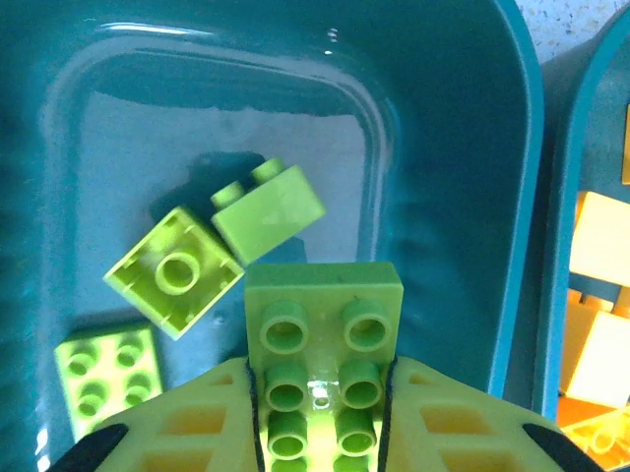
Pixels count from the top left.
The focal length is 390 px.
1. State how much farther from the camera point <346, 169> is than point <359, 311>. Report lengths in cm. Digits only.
8.3
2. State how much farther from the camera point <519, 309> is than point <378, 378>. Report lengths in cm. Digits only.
4.1
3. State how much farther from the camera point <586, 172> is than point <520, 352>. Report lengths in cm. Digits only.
6.1
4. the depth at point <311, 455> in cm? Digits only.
9.2
